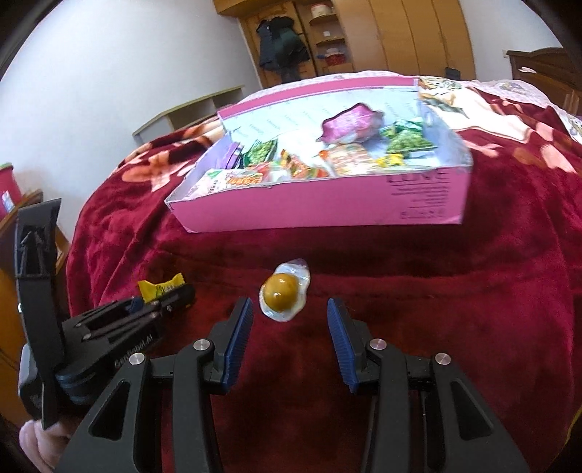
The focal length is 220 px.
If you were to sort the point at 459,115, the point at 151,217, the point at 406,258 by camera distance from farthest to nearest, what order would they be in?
the point at 459,115 → the point at 151,217 → the point at 406,258

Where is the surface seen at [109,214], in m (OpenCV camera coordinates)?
(-0.323, -0.053, 0.296)

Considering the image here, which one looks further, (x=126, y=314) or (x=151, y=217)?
(x=151, y=217)

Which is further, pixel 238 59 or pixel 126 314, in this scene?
pixel 238 59

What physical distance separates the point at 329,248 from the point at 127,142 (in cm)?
170.8

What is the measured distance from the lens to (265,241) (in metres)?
0.19

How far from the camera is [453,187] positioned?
4.70 inches

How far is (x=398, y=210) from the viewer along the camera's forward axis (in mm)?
145

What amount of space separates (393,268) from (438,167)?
0.247ft

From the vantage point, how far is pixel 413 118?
0.21 meters

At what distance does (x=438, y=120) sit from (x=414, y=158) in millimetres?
52

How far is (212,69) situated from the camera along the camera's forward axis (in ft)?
5.95

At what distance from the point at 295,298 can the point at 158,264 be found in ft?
0.56

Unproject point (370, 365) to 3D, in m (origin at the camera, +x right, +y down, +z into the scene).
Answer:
(0.029, 0.044, 0.069)

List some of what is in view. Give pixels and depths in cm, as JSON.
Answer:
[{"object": "egg-shaped snack", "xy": [282, 291], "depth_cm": 14.8}, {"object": "pink box", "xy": [320, 204], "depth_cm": 15.9}]

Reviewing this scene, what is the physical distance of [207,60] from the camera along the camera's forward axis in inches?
67.66

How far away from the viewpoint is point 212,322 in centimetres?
16.2

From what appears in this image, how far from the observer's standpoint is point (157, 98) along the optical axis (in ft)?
4.25
